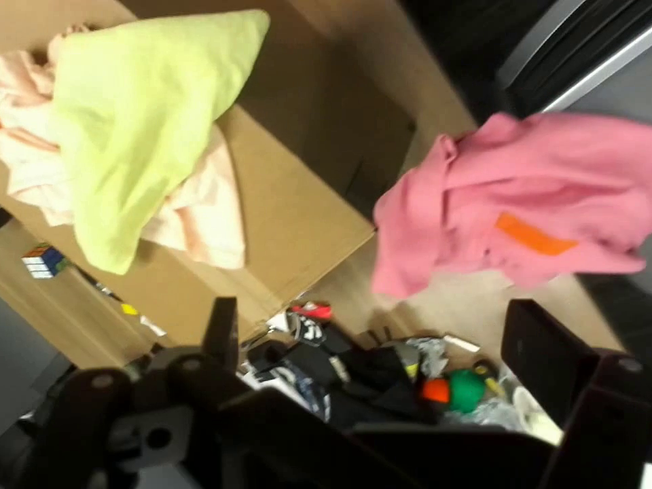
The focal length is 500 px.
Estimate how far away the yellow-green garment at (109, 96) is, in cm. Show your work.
Real size ~ 14.5 cm
Opposite edges: (57, 64), (202, 152)
Size in the image = sqrt((202 - 57)**2 + (152 - 64)**2) = 170 px
Distance from the camera = focal length * real size / size in the image = 500 * 14.5 / 170 = 42.6 cm
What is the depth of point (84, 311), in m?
1.252
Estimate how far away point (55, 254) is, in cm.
112.8
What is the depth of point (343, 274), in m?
0.883
